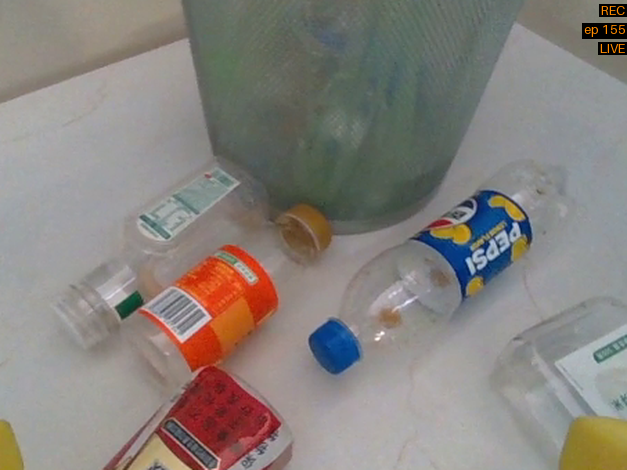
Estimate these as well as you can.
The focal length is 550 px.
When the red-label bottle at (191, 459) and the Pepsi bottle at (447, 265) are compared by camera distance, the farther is the Pepsi bottle.
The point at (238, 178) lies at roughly 39.0 cm from the camera.
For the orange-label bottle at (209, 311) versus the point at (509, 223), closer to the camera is the orange-label bottle at (209, 311).
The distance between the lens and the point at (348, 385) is 35.4 cm.
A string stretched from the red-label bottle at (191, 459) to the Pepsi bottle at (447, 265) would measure 19.3 cm.
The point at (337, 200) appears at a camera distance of 40.3 cm.
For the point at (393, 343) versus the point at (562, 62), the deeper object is the point at (562, 62).
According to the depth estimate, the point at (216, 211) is 37.3 cm from the camera.
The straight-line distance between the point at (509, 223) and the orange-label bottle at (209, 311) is 20.9 cm.
